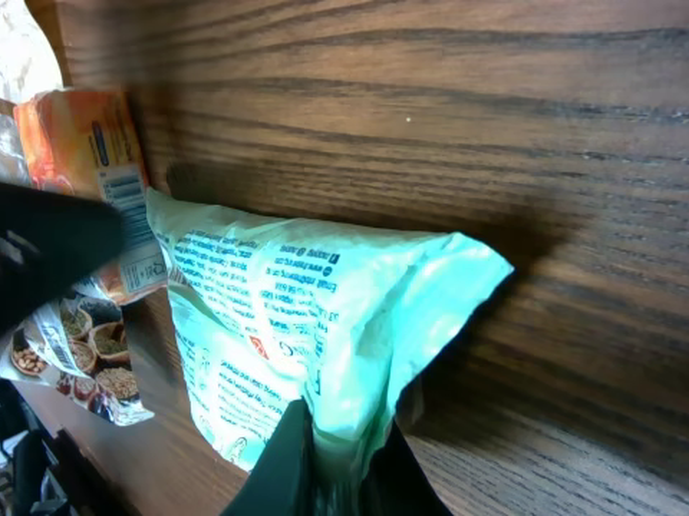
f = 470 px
Estimate the camera's range to the spot at <43, 330>. Answer in a sentence.
In camera coordinates, the spot at <43, 330> has a depth of 0.212 meters.

Estimate the distance from the camera to the spot at <652, 73>. Answer in a sentence.
The spot at <652, 73> sits 0.062 meters from the camera.

Guess how far the spot at <283, 390> is from the lens. Answer in a sentence.
The depth at the spot at <283, 390> is 0.111 meters.

